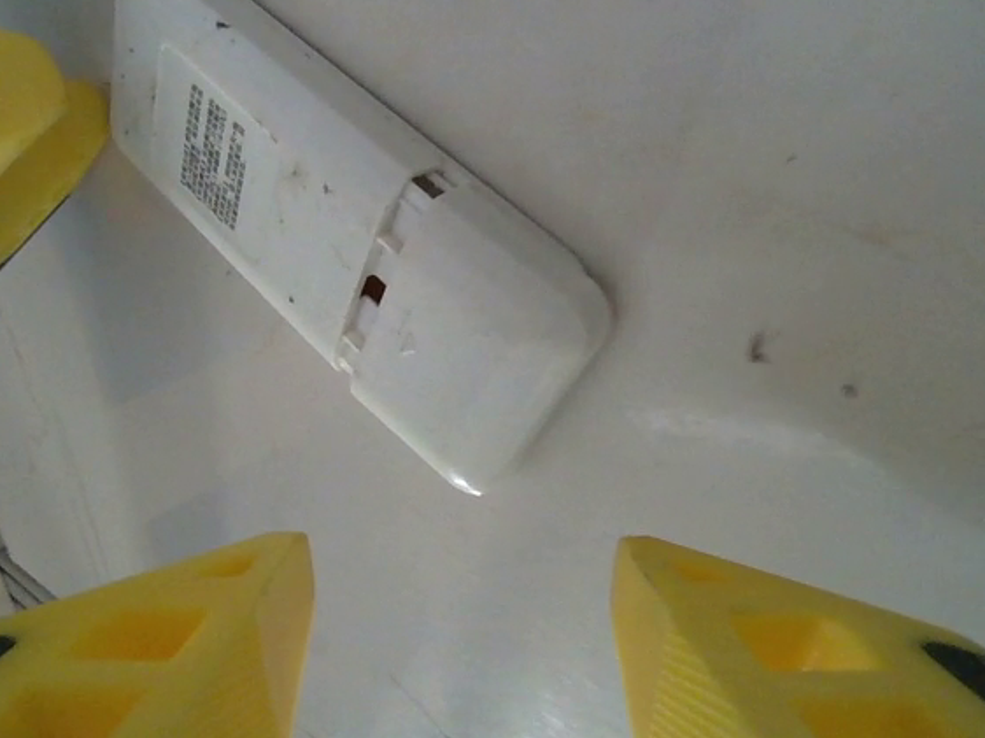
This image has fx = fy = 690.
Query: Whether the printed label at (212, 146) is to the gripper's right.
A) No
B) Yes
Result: A)
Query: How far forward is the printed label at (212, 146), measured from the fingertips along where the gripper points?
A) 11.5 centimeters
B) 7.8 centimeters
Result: B)
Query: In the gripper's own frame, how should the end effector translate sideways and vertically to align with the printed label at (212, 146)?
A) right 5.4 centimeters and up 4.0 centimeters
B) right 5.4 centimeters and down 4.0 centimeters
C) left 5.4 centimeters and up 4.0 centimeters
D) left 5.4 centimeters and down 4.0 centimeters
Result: C)
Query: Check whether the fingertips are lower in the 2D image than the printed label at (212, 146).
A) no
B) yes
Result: B)
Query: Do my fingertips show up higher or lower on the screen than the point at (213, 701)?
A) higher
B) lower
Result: A)
